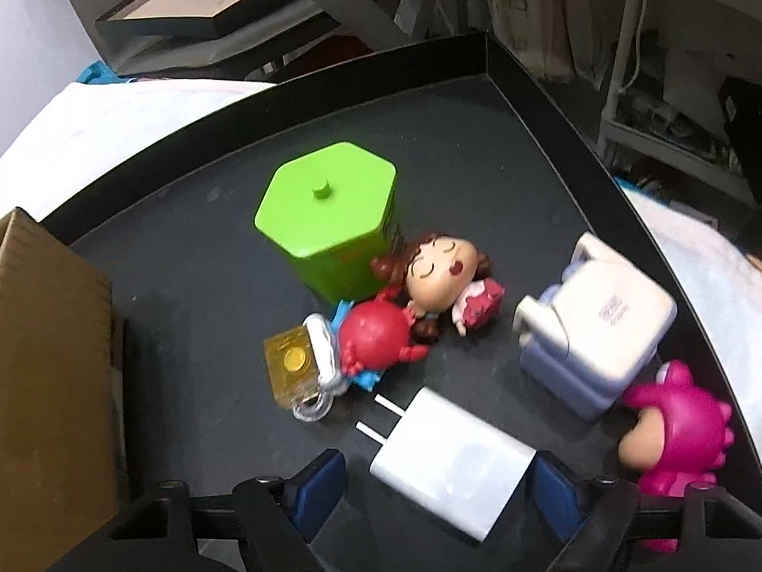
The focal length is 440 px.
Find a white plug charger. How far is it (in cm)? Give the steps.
Location: (446, 459)
Endpoints: (410, 499), (464, 410)
Span in the image = √((464 − 410)² + (499 − 410)²) = 104 px
True span ≈ 3.4 cm
Depth = focal length × true span / span in the image = 440 × 3.4 / 104 = 14.4 cm
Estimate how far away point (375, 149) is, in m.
0.218
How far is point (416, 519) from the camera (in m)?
0.149
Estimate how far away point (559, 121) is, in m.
0.182
